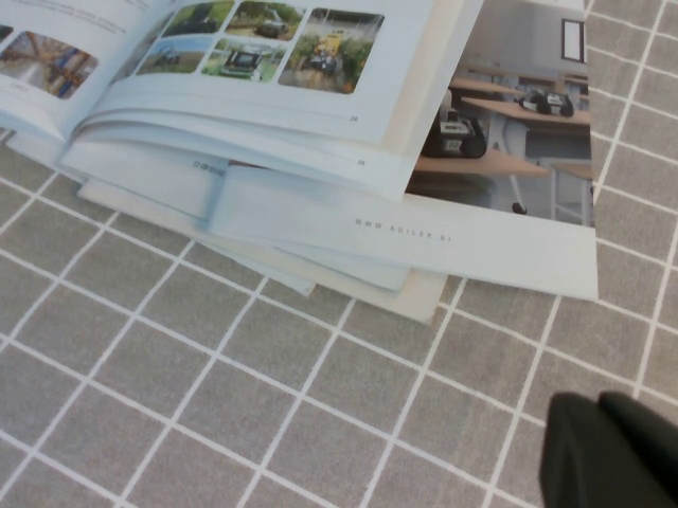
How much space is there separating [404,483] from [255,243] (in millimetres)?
144

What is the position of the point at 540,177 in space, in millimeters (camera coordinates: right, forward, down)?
(121, 385, -54)

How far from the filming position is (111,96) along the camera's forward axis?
1.168 feet

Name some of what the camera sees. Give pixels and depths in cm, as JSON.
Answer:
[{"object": "room-photo cover", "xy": [507, 138], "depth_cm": 39.7}]

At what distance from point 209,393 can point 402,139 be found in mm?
160

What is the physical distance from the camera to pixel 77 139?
37.0cm

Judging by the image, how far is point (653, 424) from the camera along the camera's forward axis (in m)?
0.101

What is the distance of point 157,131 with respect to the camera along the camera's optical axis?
34.4cm

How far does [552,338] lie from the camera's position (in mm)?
336

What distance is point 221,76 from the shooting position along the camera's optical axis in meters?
0.347

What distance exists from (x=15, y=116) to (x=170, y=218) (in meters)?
0.109

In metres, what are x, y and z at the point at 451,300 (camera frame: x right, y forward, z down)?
(0.062, 0.346, 0.017)

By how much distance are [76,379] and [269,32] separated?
0.211 meters

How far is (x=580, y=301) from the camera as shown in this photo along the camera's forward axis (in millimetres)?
348

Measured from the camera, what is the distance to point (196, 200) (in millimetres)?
363
